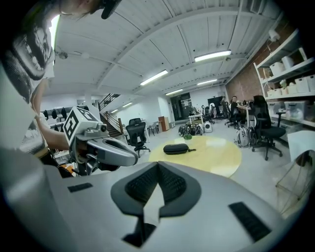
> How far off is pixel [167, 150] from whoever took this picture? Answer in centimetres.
46.0 cm.
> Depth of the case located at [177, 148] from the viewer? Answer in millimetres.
439 mm.
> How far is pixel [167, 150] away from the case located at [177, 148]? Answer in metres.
0.065 m.
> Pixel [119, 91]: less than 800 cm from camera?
Yes.
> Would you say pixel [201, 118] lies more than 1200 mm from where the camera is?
Yes.
